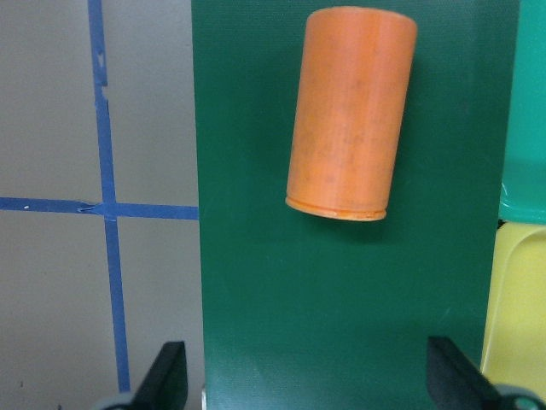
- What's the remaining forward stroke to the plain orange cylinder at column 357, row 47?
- Still 0.005 m.
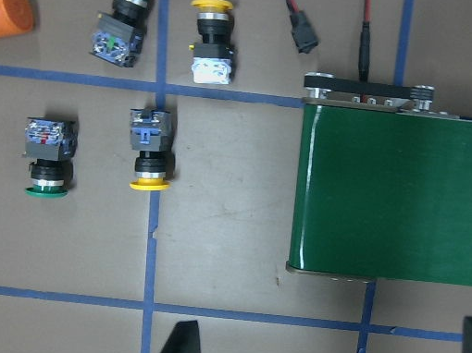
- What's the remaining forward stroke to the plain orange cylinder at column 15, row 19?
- Still 0.253 m.
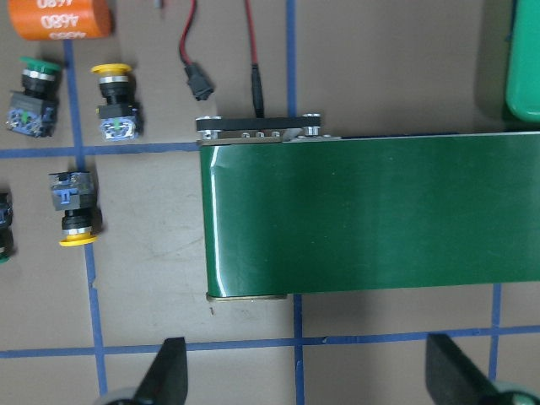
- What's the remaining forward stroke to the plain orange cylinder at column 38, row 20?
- Still 0.243 m.
